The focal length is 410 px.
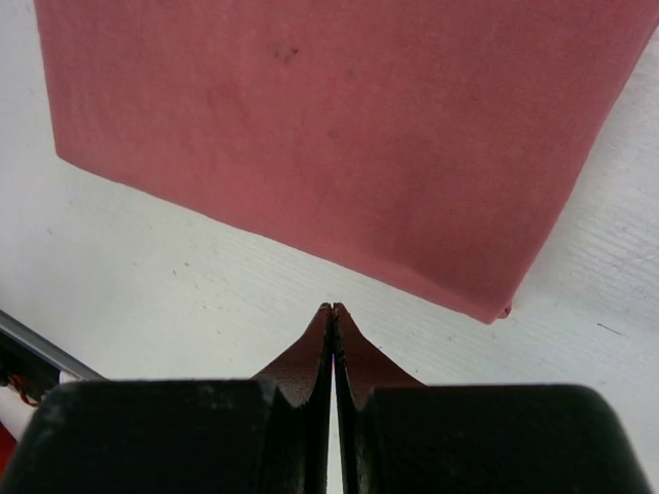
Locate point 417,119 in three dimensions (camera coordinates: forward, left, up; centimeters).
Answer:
(15.5, -3.1, 5.1)

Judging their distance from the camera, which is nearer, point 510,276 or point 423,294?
point 510,276

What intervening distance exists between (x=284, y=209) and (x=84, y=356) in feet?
1.004

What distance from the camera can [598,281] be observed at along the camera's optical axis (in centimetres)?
16.1

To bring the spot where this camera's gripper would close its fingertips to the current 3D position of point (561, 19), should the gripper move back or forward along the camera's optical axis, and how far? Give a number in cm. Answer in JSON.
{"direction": "back", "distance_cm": 2.9}

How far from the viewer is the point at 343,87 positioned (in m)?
0.160

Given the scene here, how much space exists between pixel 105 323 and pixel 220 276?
155 mm

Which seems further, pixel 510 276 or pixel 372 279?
pixel 372 279

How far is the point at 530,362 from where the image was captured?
0.189 m

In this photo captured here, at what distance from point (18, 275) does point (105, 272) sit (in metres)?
0.130

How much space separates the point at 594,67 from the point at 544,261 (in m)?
0.075

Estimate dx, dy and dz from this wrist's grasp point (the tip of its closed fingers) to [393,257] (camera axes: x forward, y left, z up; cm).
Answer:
(3.3, -2.7, 1.6)

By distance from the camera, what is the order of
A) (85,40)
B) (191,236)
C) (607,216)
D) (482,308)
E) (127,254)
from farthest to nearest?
1. (127,254)
2. (191,236)
3. (85,40)
4. (482,308)
5. (607,216)

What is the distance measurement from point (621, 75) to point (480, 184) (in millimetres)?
53

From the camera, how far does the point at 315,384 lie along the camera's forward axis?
7.8 centimetres

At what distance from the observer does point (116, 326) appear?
32.8cm

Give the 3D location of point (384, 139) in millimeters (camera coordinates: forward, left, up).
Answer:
(163, -19, 46)

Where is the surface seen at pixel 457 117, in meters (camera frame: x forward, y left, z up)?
(0.149, -0.044, 0.050)

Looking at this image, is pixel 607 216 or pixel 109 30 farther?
pixel 109 30

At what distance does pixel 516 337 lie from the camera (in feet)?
0.611

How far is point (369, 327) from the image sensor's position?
21.9cm

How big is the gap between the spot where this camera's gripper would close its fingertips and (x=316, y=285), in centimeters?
7.3

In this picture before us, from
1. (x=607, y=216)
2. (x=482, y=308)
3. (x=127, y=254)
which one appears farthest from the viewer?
(x=127, y=254)

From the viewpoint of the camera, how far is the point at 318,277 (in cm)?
21.8

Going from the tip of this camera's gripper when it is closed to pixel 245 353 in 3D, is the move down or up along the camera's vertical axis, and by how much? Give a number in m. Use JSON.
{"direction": "down", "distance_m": 0.050}

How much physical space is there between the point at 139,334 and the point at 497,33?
0.313 meters

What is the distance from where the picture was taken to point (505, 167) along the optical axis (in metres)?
0.145
